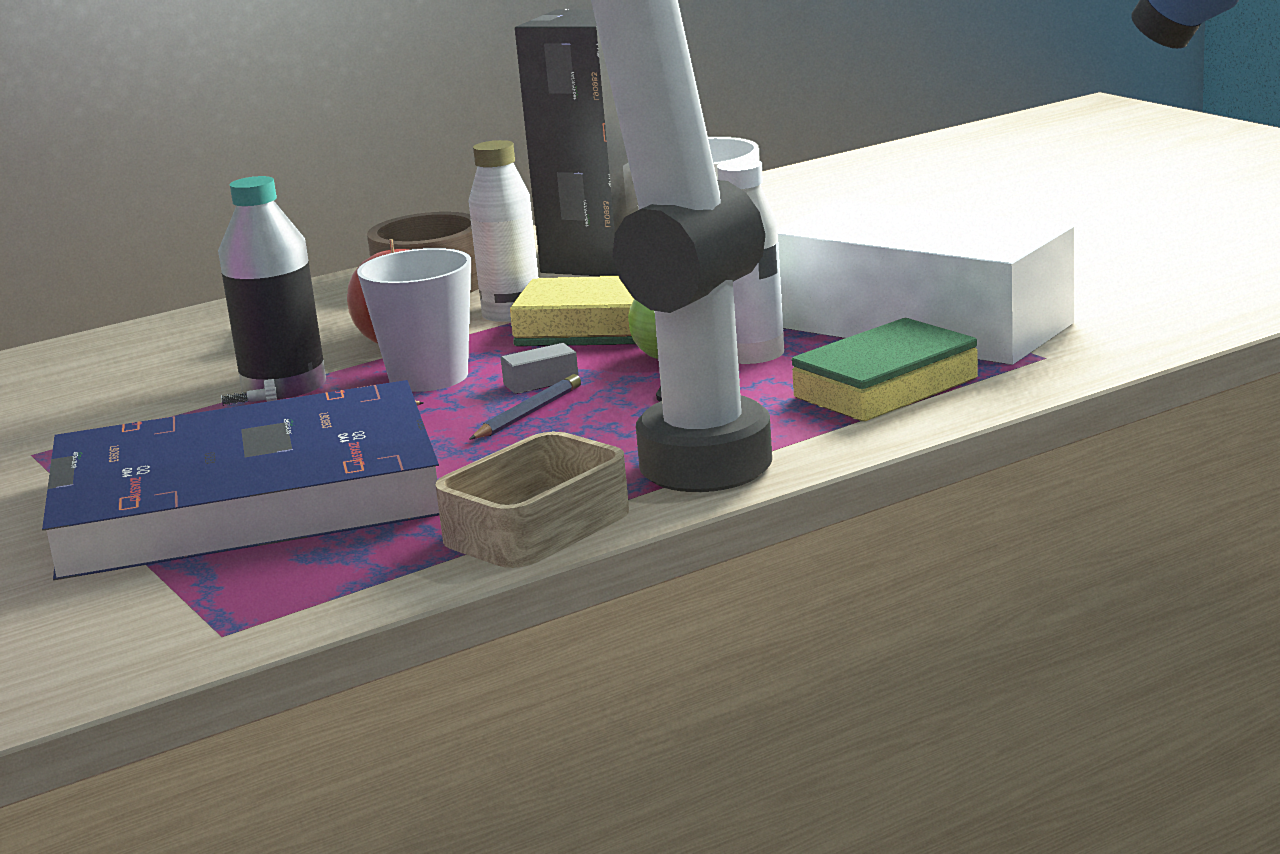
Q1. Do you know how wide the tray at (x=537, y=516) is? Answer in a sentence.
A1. That'd be about 0.11 metres.

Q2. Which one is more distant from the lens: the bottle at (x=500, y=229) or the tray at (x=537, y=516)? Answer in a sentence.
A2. The bottle, it's more distant.

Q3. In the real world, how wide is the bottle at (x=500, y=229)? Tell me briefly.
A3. Somewhere near 0.05 metres.

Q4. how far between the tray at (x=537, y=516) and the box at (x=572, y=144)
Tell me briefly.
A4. Close to 0.53 metres.

